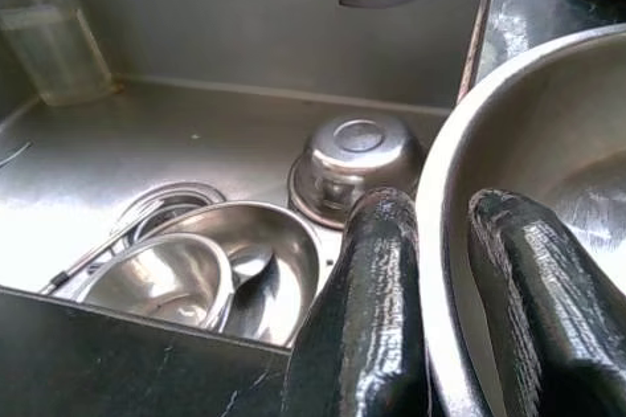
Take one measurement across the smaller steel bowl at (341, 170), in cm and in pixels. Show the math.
Real size ≈ 13.1 cm
Endpoints: (288, 197), (413, 136)
Apparent size = sqrt((413 - 288)^2 + (197 - 136)^2) = 139 px
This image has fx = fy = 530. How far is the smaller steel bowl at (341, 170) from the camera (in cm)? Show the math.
Depth = focal length * real size / apparent size = 530 * 13.1 / 139 = 49.9 cm
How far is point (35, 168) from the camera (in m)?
0.548
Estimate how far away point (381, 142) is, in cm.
49.0
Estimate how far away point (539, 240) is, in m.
0.074
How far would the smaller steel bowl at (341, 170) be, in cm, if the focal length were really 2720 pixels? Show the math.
Depth = focal length * real size / apparent size = 2720 * 13.1 / 139 = 256.3 cm
